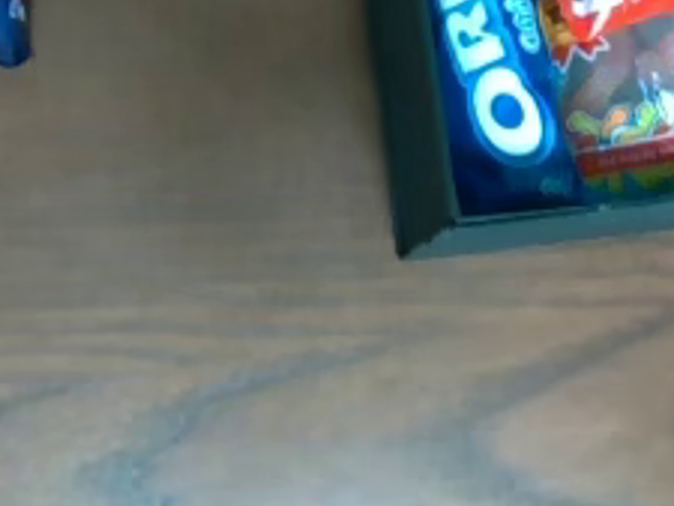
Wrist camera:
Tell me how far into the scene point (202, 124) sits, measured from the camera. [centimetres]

Roughly 34.9 cm.

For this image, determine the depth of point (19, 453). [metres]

Roughly 0.332 m.

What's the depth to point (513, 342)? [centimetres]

Roughly 35.0 cm.

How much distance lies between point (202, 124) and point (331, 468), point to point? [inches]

Roughly 5.1 in.

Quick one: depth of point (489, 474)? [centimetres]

Roughly 34.4 cm.

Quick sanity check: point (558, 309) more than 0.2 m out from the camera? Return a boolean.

True

